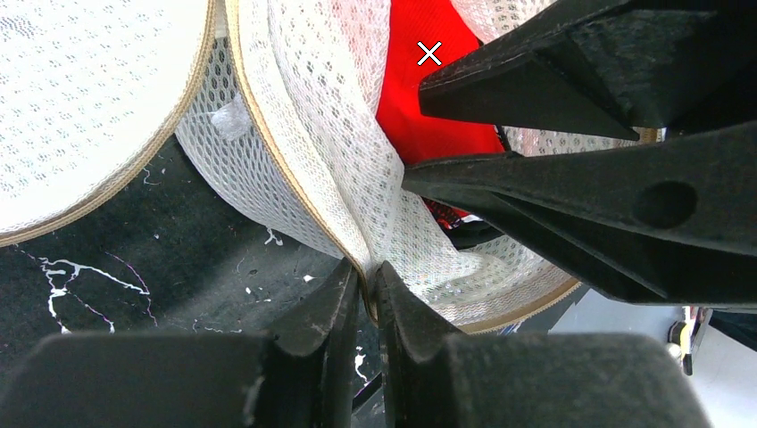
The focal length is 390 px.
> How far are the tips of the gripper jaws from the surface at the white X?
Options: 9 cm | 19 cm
9 cm
